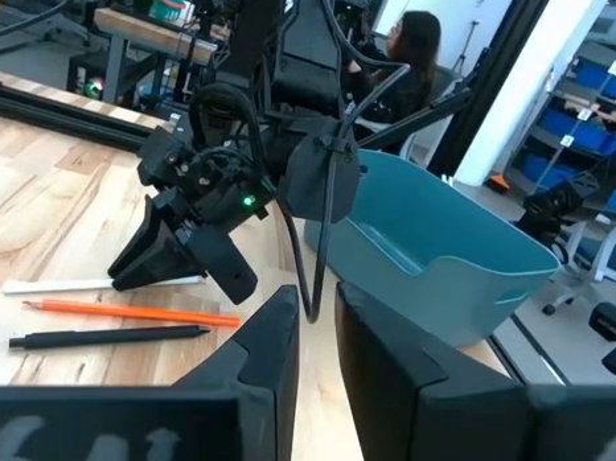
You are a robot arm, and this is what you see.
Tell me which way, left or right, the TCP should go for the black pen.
left

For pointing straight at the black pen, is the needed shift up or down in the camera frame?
down

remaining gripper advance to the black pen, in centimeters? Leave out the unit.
18.0

